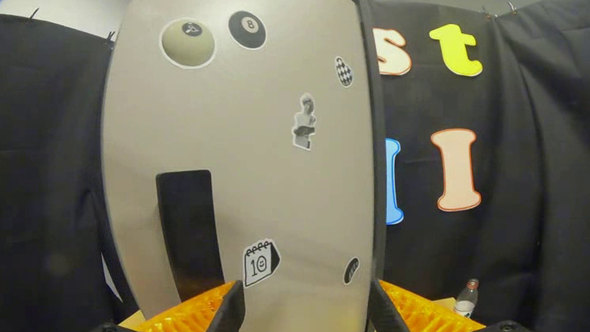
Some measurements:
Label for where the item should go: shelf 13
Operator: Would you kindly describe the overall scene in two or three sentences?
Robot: A pale panel with a dark handle and several stickers stands in front of the camera, between the gripper's orange fingers. Behind it hang black cloths, with colourful cut-out letters on the right-hand side. A bottle is partly visible near the lower right.
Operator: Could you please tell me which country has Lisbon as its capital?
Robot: Portugal
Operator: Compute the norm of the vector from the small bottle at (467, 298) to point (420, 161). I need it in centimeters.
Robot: 48.6
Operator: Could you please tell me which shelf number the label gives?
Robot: Shelf 13
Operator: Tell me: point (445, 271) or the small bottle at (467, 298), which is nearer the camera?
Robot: small bottle at (467, 298)
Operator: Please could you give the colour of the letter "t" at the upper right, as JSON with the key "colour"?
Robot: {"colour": "yellow"}
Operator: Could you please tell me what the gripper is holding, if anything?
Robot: Nothing that can be seen.
